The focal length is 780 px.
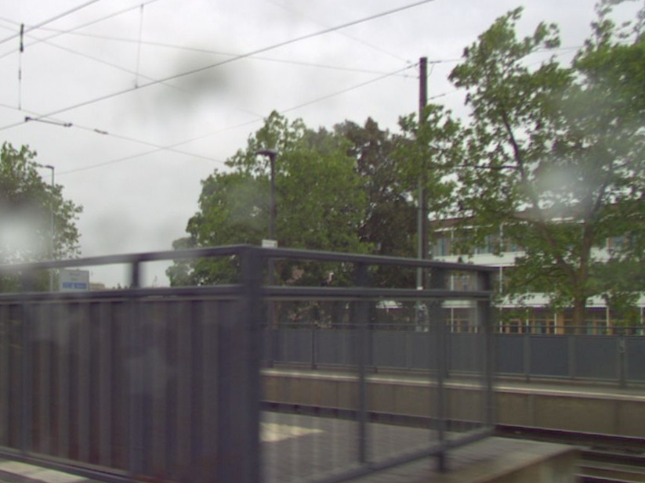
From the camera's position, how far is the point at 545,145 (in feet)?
106

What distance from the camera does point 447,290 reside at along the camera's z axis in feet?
134

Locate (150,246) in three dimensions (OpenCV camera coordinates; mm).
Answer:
(-637, 17, 2870)

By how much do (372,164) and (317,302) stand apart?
742 centimetres

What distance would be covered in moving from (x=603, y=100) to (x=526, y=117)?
440cm

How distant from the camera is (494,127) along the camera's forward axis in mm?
30823

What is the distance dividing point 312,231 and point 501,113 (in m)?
10.9

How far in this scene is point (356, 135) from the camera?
42323mm

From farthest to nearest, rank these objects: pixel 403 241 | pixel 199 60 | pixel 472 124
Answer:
pixel 403 241, pixel 472 124, pixel 199 60

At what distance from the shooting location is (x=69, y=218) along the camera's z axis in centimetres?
4651

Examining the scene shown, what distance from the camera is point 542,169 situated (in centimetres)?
3063

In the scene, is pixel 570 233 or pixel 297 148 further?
pixel 297 148

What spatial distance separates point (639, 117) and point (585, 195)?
8.91 meters

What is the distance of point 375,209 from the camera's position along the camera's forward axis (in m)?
39.5

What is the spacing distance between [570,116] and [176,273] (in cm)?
2595

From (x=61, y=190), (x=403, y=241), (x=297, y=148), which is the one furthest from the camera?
(x=61, y=190)

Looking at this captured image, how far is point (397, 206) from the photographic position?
41.1m

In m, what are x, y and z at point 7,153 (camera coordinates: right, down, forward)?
(-19.83, -5.55, 47.26)

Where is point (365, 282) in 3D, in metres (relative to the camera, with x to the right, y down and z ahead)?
(1.93, 1.94, 38.81)

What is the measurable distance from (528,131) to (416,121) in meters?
6.63

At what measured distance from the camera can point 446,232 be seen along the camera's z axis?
34.7m

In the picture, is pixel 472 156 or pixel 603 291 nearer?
pixel 603 291

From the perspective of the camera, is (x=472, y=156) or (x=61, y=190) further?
(x=61, y=190)
